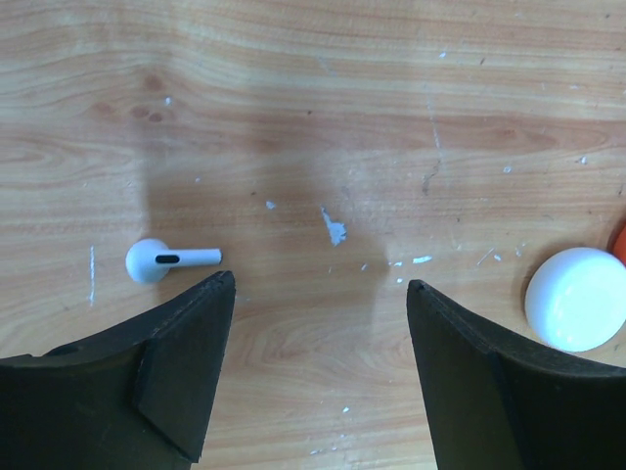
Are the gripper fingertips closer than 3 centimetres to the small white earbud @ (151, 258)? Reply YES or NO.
NO
